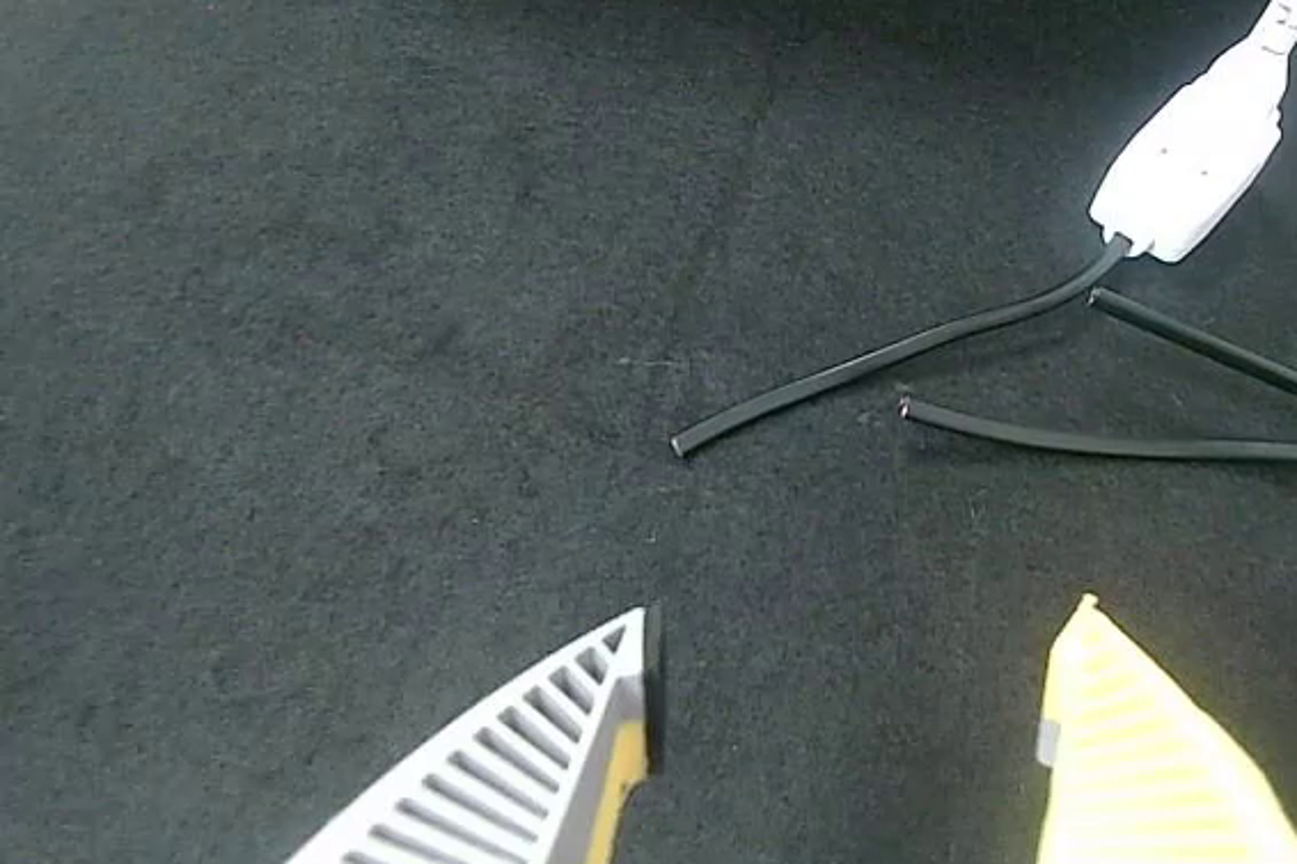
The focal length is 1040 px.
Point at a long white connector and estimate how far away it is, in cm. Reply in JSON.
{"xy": [1195, 159], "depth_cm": 26.4}
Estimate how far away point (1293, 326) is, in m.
0.265
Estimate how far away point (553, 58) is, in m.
0.297
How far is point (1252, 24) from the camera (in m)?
0.322
